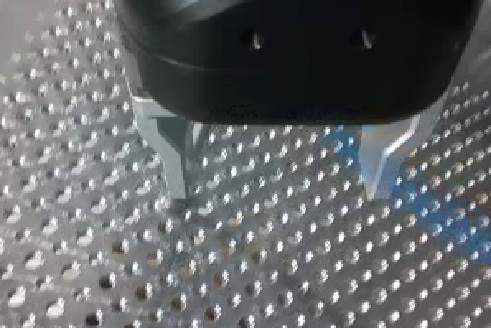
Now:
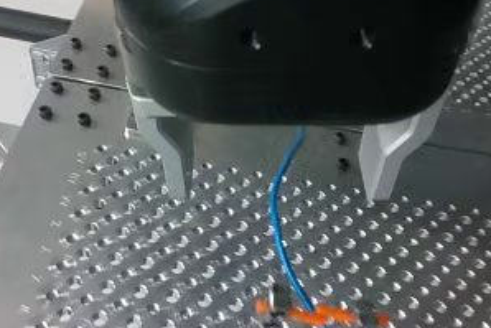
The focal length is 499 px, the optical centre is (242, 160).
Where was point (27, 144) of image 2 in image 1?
out of view
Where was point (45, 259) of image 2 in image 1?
[39, 26]
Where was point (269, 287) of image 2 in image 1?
hidden
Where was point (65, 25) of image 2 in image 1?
out of view
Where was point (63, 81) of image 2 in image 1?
out of view
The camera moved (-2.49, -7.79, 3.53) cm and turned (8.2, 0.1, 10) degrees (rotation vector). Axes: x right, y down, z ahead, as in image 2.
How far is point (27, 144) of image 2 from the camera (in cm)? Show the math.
In image 1: out of view, so can't triangulate
Estimated depth ≈ 37.0 cm
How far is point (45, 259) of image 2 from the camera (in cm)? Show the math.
In image 1: (39, 26)
Lens distortion: small
With the camera's turn undone = (39, 26) rotated by (-8.2, -0.1, -10) degrees = (29, 136)
Parallax in y = 136 - 259 = -123 px
Pixels from centre = 136 - 160 = -24 px
Depth = (focal length · move down - pixels from centre · move ahead) / parallax = (499 · (-7.79) - (-24) · 3.53) / (-123) = (-3887.21 - (-84.72)) / (-123) = -3802.49 / (-123) = 30.9 cm
